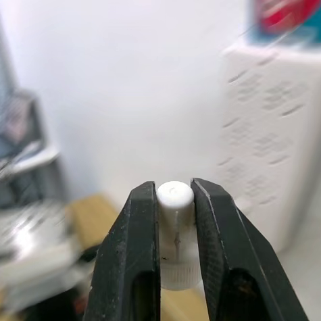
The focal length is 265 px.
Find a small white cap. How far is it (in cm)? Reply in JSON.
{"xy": [175, 203], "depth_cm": 8.8}
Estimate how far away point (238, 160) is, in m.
0.225
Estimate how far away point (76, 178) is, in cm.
84.5
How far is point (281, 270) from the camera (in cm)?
6.1
